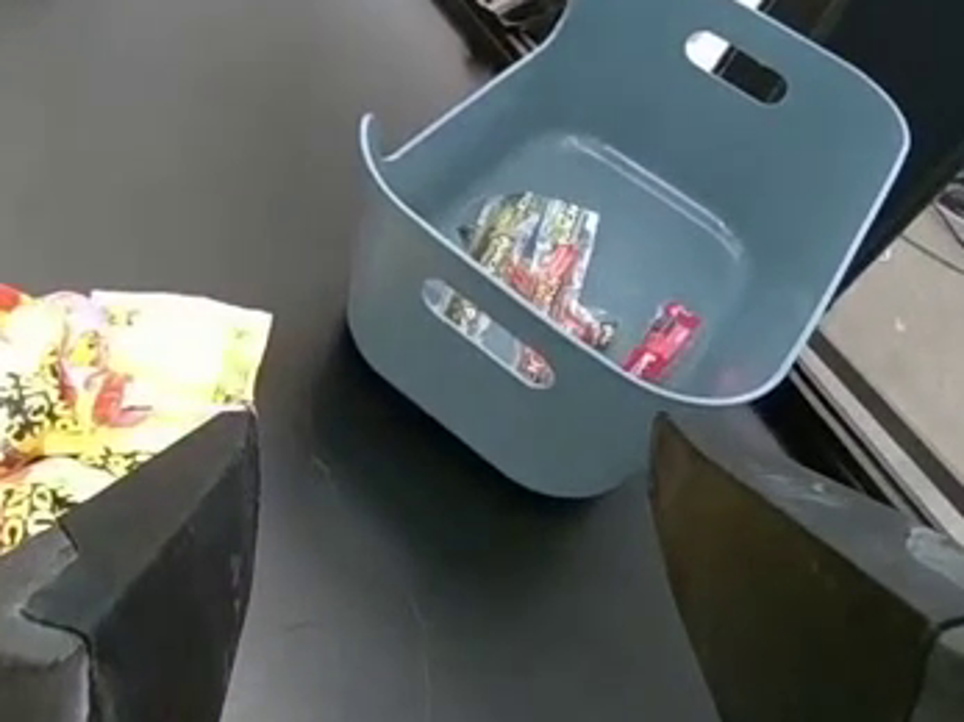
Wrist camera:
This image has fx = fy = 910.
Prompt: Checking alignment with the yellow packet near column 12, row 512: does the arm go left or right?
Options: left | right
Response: left

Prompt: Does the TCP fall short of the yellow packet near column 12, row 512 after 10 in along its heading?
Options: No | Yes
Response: No

